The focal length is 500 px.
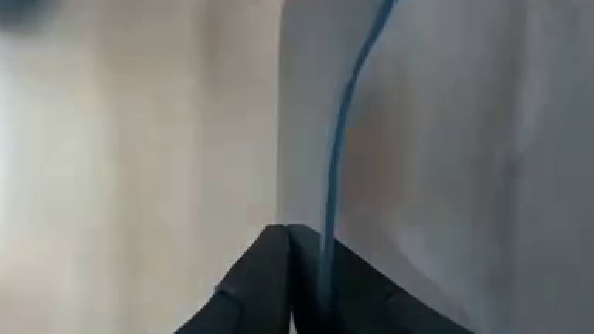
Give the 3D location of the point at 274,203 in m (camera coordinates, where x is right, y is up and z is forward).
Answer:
(-0.010, -0.015, 0.204)

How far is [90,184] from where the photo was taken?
206 mm

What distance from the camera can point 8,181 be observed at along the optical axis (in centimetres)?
20.7

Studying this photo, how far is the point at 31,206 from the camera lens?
0.21 m

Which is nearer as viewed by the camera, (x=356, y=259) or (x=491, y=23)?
(x=356, y=259)

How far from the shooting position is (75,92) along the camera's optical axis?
0.21 meters

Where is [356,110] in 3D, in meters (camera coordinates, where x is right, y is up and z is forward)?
(0.023, 0.022, 0.202)

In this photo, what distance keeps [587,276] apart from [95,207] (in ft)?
0.65

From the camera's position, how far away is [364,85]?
0.661 ft

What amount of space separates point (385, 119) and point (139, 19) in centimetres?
11.0

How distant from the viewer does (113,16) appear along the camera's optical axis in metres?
0.20

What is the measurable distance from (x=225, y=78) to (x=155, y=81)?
3.0 cm

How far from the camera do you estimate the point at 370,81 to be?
201mm

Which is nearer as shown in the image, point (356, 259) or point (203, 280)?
point (356, 259)

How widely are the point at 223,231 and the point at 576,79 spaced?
0.15 meters

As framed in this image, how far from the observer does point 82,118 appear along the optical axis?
20.6cm

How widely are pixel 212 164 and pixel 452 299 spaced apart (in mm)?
109

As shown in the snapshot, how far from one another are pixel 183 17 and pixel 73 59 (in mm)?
51

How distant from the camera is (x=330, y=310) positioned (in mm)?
76

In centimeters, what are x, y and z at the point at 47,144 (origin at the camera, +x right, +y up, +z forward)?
(-10.8, 1.0, 20.6)
